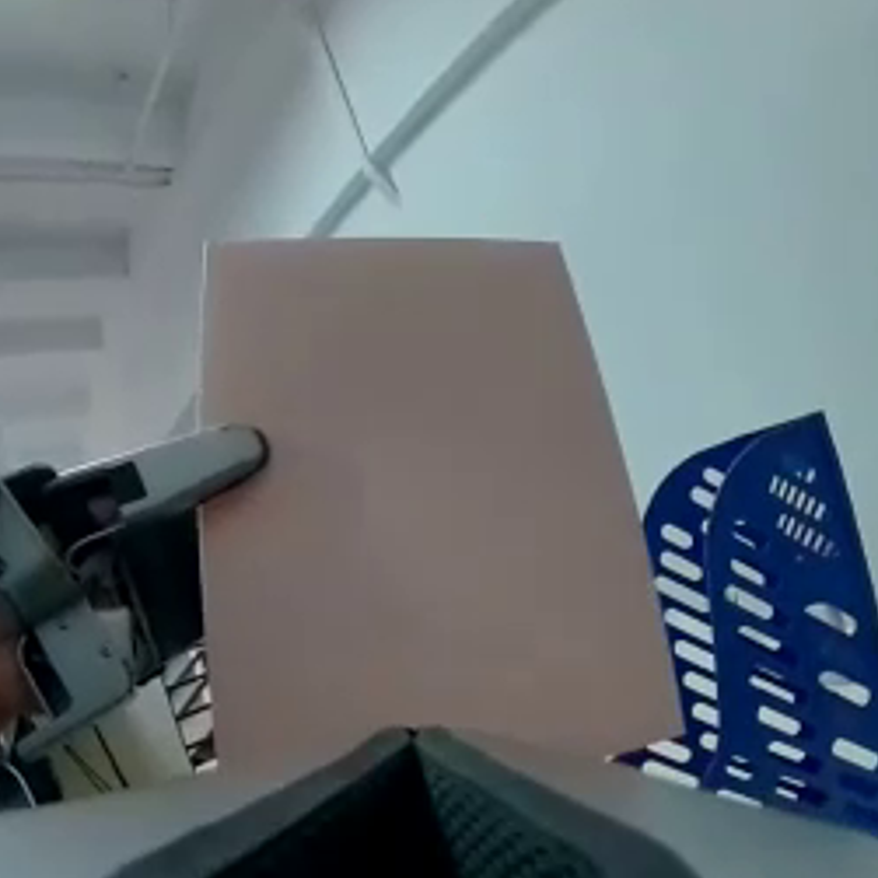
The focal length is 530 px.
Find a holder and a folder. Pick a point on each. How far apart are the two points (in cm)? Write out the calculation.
Holder: at (788, 603), depth ~ 25.3 cm
Folder: at (411, 491), depth ~ 25.8 cm
Difference across the image ~ 21.7 cm
Depth difference = 25.8 - 25.3 = 0.5 cm
Straight-line distance = sqrt(difference across the image**2 + depth difference**2) = sqrt(21.7**2 + 0.5**2) = 21.7 cm
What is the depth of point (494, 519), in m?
0.259
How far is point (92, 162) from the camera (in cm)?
231.8
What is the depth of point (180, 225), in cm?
251.5
